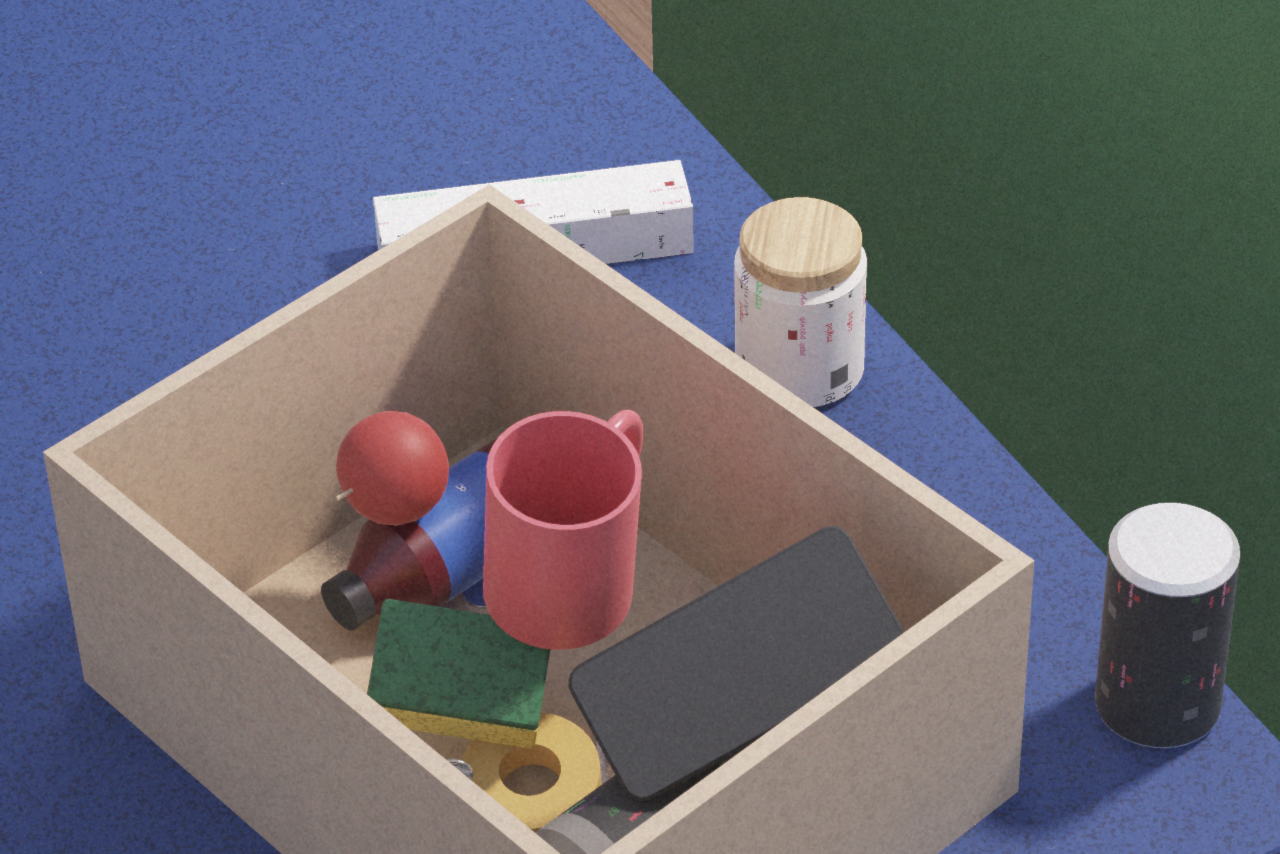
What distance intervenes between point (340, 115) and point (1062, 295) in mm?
615

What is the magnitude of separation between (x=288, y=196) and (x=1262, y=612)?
0.770m

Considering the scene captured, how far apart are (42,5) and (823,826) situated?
3.026ft

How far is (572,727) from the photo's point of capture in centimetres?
195.6

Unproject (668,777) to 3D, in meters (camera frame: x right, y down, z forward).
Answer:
(0.014, 0.172, 1.857)

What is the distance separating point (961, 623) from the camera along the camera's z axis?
5.977 feet

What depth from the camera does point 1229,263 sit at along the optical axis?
8.214 feet

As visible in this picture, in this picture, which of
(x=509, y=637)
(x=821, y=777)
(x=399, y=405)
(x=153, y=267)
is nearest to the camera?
(x=821, y=777)

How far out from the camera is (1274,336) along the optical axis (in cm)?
248.6

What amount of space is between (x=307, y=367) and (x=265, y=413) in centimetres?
3.3

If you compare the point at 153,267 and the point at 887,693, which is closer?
the point at 887,693

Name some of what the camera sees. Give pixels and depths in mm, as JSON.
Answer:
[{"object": "phone", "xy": [732, 663], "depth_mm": 1866}, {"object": "can", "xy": [1166, 624], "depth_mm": 1909}]

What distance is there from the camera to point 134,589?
6.273 ft

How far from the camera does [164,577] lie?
1875mm

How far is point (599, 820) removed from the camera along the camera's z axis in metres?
1.855

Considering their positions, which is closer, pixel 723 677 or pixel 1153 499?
pixel 723 677

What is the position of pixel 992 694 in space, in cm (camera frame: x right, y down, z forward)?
(17.5, 13.3, 188.3)

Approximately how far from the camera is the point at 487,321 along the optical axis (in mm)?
2102
